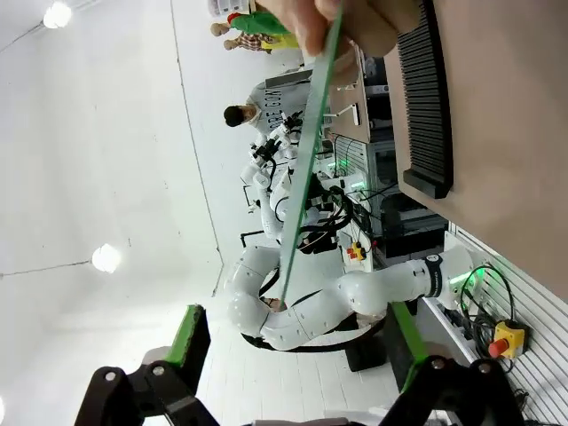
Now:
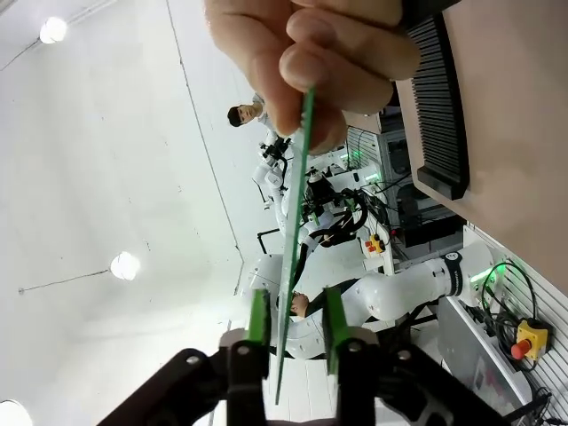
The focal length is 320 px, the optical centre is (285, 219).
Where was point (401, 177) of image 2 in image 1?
[386, 186]
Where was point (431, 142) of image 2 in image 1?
[418, 145]
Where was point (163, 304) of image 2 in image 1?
[141, 301]
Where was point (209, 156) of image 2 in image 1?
[198, 156]
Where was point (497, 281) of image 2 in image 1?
[476, 285]
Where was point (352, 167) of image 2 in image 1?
[339, 175]
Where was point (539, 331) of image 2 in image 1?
[516, 331]
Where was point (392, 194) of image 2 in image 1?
[376, 203]
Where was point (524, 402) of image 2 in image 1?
hidden
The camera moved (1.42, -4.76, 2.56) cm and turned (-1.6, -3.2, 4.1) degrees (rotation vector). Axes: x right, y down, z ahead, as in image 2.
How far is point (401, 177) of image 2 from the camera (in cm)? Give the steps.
Same point in image 1: (386, 186)
Lens distortion: too large to triangulate
Depth by eye ≈ 180.4 cm
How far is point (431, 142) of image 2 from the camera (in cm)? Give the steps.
Same point in image 1: (418, 145)
Lens distortion: too large to triangulate
Depth by eye ≈ 67.6 cm
